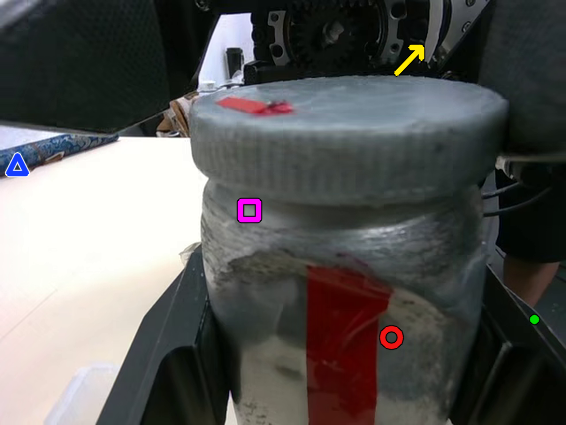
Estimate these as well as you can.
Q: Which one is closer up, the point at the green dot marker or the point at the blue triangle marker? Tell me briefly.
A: The point at the green dot marker, it seems.
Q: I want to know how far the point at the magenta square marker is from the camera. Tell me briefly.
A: 56 millimetres from the camera.
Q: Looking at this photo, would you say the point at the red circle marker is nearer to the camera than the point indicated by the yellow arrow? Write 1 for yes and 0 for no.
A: 1
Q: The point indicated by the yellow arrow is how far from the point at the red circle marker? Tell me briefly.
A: Straight line: 90 millimetres.
